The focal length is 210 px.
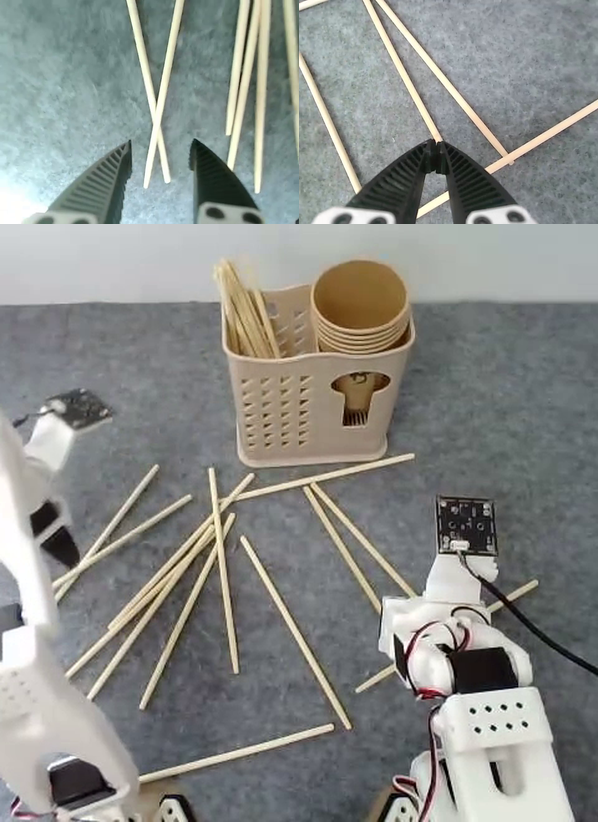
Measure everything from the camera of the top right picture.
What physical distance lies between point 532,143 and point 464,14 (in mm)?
119

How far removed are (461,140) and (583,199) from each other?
0.098m

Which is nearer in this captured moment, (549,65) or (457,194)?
(457,194)

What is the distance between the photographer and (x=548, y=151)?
0.158m

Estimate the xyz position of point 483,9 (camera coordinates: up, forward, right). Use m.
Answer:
(0.086, 0.177, 0.025)

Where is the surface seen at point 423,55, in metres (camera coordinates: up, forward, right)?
(0.047, 0.174, -0.025)

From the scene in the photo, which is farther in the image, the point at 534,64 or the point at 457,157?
the point at 534,64

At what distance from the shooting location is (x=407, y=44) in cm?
17.9

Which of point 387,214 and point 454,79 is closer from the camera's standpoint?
point 387,214

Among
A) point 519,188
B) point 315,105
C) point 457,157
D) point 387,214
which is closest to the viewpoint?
point 387,214

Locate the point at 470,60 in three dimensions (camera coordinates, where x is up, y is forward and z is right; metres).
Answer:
(0.043, 0.172, 0.014)

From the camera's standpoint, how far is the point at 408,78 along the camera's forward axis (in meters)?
0.172

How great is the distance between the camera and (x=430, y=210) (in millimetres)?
160

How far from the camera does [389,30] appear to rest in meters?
0.182

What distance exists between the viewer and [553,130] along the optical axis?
0.158 meters

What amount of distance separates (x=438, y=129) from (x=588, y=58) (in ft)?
0.422

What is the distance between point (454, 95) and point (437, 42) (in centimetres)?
4.8

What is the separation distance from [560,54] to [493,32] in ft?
0.182

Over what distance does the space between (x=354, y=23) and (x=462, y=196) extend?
0.177 meters

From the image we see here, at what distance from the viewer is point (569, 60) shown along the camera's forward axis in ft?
0.538

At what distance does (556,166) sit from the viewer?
15.6 centimetres

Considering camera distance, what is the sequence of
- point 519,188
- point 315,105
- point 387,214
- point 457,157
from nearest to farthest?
point 387,214 → point 457,157 → point 519,188 → point 315,105

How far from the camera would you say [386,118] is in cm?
17.3
